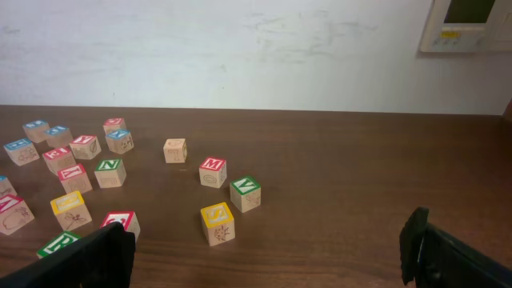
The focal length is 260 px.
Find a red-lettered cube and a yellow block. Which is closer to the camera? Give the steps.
Red-lettered cube: at (59, 159), depth ≈ 38.8 cm
Yellow block: at (218, 215), depth ≈ 28.8 cm
Depths: 28.8 < 38.8
Closer: yellow block
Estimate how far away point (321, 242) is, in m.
0.295
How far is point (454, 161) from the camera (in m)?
0.441
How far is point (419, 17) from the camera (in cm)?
51.6
